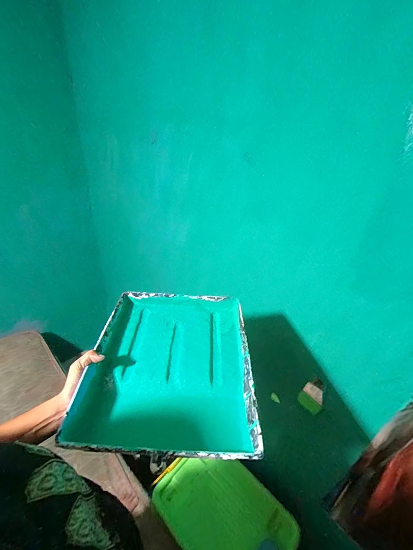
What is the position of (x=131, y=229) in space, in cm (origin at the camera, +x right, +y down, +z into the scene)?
(-23.1, -14.0, 76.5)

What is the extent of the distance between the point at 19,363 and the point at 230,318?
5.247ft

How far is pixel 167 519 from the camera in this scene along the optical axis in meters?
0.983

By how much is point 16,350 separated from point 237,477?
4.887 feet

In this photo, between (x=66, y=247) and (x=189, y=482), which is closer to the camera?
(x=66, y=247)

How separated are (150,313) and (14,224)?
377mm

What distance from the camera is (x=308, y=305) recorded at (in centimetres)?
77.5

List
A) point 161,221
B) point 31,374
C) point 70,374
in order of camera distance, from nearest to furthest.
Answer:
point 70,374
point 161,221
point 31,374

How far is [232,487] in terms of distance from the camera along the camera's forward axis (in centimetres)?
102.5

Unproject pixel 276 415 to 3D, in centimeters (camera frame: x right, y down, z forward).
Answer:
(29.1, 58.2, 102.6)

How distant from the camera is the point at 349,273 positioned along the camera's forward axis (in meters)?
0.689

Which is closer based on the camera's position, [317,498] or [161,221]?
[161,221]

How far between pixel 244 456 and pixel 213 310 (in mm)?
324

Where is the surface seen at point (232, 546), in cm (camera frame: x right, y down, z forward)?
(9.5, 100.4, 91.2)

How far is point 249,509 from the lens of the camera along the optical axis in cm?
96.7

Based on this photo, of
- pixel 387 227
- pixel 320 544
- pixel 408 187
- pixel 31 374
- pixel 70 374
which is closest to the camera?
pixel 70 374

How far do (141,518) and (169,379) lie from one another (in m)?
1.009

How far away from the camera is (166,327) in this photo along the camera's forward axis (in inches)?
22.36

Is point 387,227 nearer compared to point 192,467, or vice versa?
point 387,227

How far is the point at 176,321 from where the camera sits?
1.910 feet

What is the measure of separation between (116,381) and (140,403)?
62 millimetres

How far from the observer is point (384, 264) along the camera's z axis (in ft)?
2.050

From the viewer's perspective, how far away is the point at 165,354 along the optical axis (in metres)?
0.512
